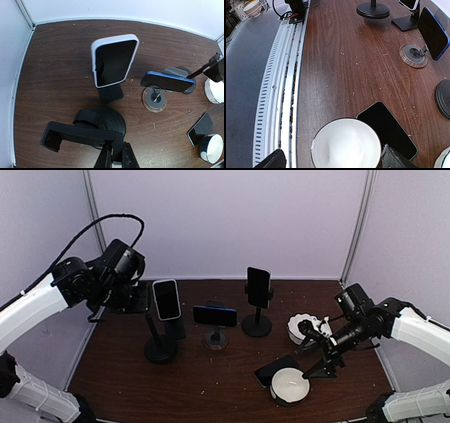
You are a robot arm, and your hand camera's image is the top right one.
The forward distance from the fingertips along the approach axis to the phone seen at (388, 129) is 12.0 cm.
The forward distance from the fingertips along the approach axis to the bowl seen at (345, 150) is 7.5 cm.
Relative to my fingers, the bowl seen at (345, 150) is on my right.
